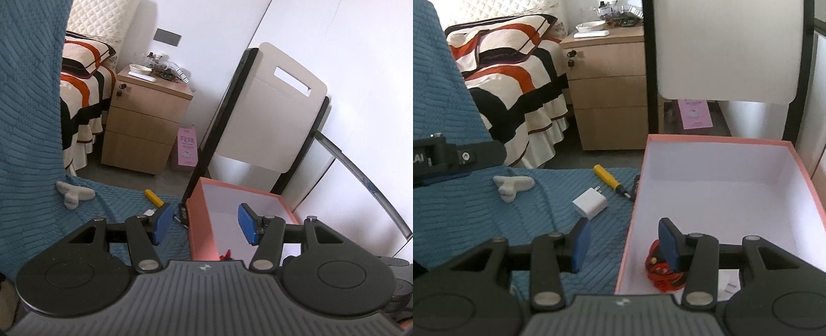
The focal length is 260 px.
What's the camera's distance to the blue blanket at (x=445, y=218)?
Answer:
44.0 centimetres
Can you see whether point (x=502, y=0) or point (x=654, y=110) is farther from the camera?
Answer:
point (x=502, y=0)
Point (x=811, y=56) closer than point (x=573, y=56)? Yes or no?
Answer:
yes
What's the depth of point (x=637, y=165) in this frame?
Answer:
122.5 centimetres
Point (x=807, y=258) closer than point (x=689, y=196)? Yes or no?
Answer:
yes
Report the point-to-point distance between point (x=637, y=165) and the blue blanket at (x=445, y=218).
Answer:
90.9 centimetres
